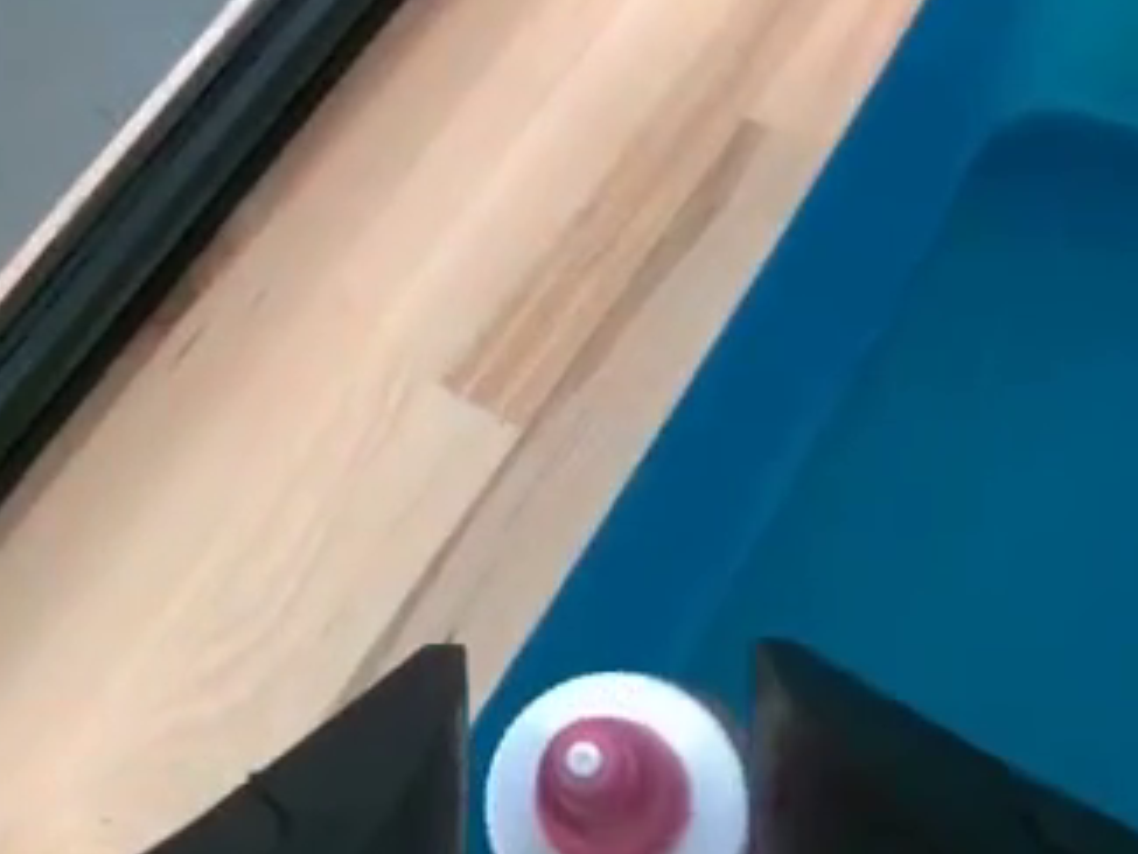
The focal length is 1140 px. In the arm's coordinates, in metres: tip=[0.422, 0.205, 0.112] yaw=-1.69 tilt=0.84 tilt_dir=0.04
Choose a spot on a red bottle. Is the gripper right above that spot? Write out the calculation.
Red bottle: at (611, 813)
Spot straight below the gripper: (620, 709)
Offset right in the image: about -0.002 m
Offset up in the image: about -0.010 m
Image right, in the arm's axes = (cos(yaw), sin(yaw)) = (cos(-1.69), sin(-1.69)) = (-0.119, -0.993)
Image up, in the arm's axes = (-sin(yaw), cos(yaw)) = (0.993, -0.119)
Move = offset right * image right + offset up * image up = -0.002 * (-0.119, -0.993) + (-0.010) * (0.993, -0.119) = (-0.010, 0.003) m
Target = tip + move = (0.422, 0.205) + (-0.010, 0.003) = (0.412, 0.208) m
Length of the move = sqrt((-0.010)^2 + 0.003^2) = 0.010 m
Lined up (within 0.02 m)? 0.010 < 0.02, so yes
